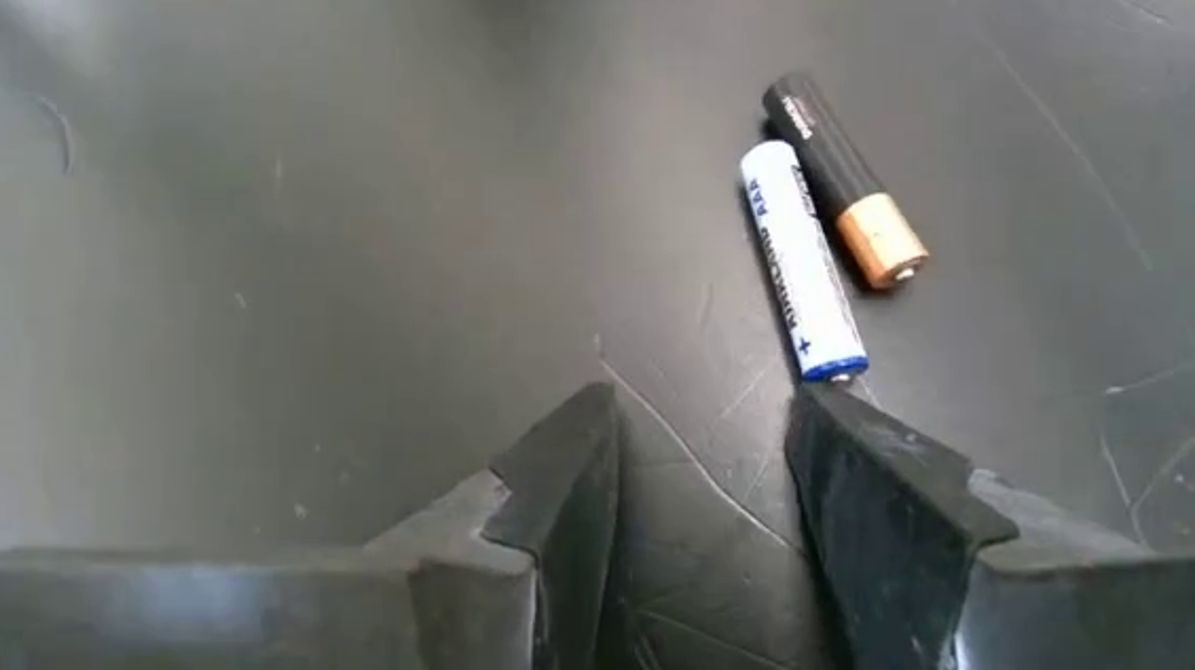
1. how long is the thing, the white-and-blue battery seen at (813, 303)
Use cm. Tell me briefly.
I'd guess 3.9 centimetres.
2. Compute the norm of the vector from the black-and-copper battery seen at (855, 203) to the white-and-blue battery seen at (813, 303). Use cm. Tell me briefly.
About 1.9 centimetres apart.
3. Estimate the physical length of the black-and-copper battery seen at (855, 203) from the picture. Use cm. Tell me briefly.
It's about 4.0 centimetres long.
